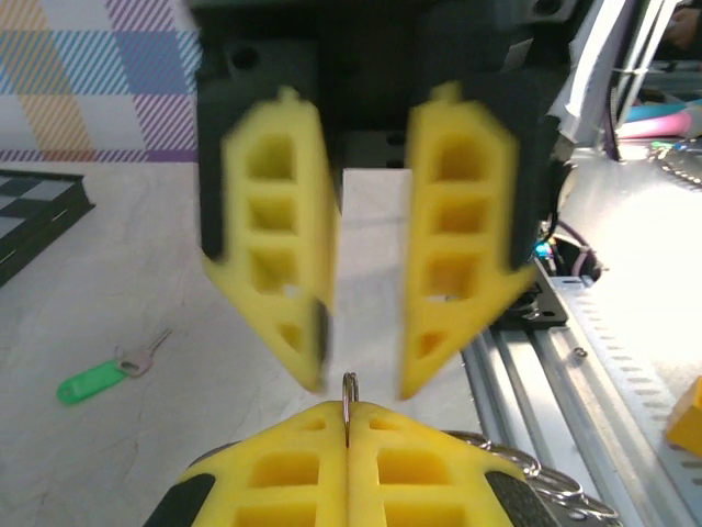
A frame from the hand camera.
front-most of the desk located at <144, 273>, point <511, 157>:
point <511, 157>
the green key located at <92, 382> depth value:
32.1 cm
deeper of point <135, 474> and point <338, 457>:
point <135, 474>
closer one (point <180, 346>, point <183, 48>):
point <180, 346>
